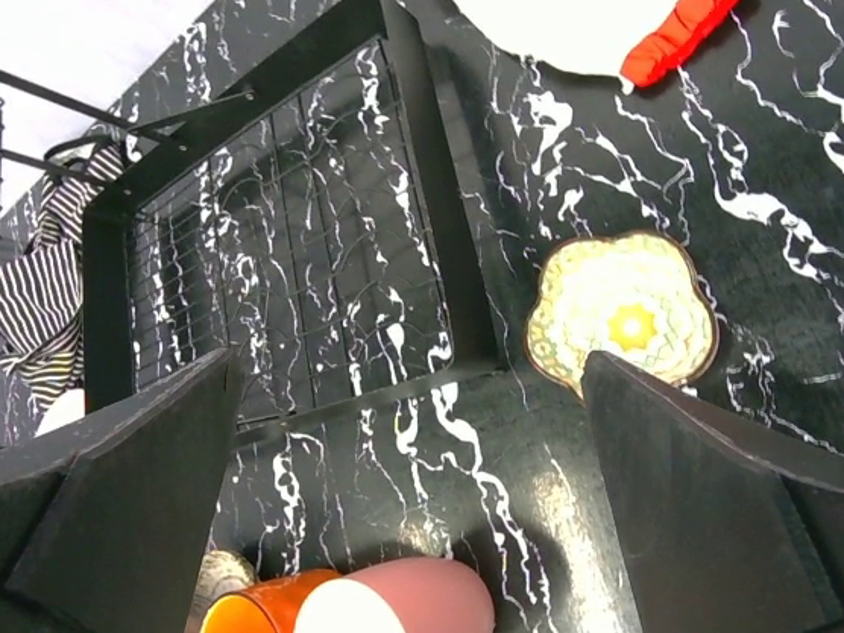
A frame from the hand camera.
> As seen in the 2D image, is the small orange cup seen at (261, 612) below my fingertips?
yes
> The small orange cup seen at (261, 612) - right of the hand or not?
no
